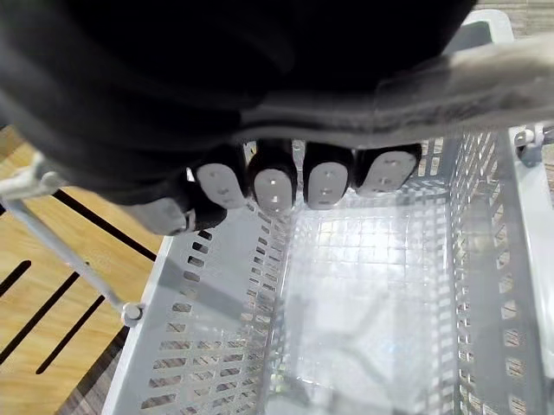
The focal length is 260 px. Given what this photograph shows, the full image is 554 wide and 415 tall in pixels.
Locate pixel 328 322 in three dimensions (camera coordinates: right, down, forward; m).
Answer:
(0.073, 0.132, 0.328)

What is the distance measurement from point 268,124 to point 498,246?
0.528 feet

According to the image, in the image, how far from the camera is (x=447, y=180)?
12.56 inches

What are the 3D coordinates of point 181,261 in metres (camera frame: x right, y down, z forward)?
(-0.078, 0.039, 0.230)

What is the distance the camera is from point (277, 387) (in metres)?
0.322

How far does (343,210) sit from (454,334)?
0.189m

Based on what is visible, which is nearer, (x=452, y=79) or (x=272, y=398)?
(x=452, y=79)

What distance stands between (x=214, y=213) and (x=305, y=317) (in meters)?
0.283

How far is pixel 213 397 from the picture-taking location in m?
0.263

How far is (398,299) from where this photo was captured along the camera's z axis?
307 mm

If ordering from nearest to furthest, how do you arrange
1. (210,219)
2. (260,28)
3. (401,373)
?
(260,28) < (210,219) < (401,373)

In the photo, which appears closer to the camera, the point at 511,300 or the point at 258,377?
the point at 511,300

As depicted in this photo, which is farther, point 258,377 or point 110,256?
point 110,256

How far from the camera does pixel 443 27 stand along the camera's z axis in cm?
4.7

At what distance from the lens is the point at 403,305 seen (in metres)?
0.302

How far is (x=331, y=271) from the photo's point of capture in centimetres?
35.0

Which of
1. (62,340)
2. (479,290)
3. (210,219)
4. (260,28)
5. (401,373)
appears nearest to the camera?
(260,28)

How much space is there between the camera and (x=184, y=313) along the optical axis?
0.764 feet

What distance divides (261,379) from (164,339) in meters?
0.173

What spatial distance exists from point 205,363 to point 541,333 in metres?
0.247

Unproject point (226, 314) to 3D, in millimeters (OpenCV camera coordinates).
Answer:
(-47, 103, 279)

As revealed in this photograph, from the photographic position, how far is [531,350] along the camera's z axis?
4.27 inches

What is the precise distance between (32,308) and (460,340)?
2.602 feet
